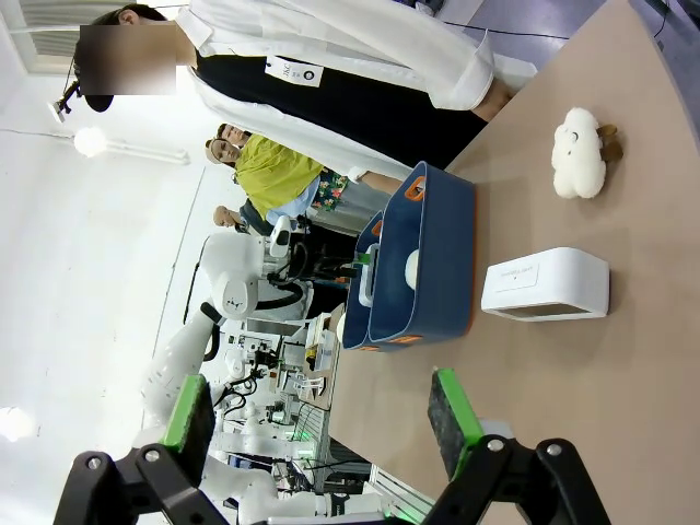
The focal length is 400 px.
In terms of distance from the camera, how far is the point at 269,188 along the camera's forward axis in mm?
2211

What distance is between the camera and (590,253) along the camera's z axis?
1.118 feet

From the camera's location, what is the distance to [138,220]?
15.826 feet

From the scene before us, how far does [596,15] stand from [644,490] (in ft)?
1.665

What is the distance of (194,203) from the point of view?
5.239 m

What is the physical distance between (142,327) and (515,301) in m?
5.080

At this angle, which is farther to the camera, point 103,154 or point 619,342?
point 103,154

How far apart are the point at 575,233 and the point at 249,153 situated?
2.049m

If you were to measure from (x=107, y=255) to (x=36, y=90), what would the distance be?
8.224 ft

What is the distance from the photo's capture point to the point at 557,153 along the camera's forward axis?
36.1cm

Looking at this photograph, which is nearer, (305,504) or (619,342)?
(619,342)

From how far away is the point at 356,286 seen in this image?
3.005 feet

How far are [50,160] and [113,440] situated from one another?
394.7 cm

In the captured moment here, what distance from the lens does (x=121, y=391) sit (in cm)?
419.7

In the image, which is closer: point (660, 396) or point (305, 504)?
point (660, 396)

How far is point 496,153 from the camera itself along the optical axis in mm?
568

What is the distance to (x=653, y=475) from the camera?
0.678ft

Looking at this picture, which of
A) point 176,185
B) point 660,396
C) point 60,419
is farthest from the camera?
point 176,185

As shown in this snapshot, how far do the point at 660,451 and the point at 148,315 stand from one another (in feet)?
17.153

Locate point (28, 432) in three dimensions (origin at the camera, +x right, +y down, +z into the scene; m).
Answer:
(-4.051, 2.046, 3.494)

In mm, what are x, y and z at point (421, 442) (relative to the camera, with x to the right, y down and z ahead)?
(115, 281, 600)

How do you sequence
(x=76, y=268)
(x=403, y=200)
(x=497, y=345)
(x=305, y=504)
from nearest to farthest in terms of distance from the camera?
(x=497, y=345) → (x=403, y=200) → (x=305, y=504) → (x=76, y=268)

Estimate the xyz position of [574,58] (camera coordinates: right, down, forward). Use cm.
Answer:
(28.1, -26.6, 39.5)
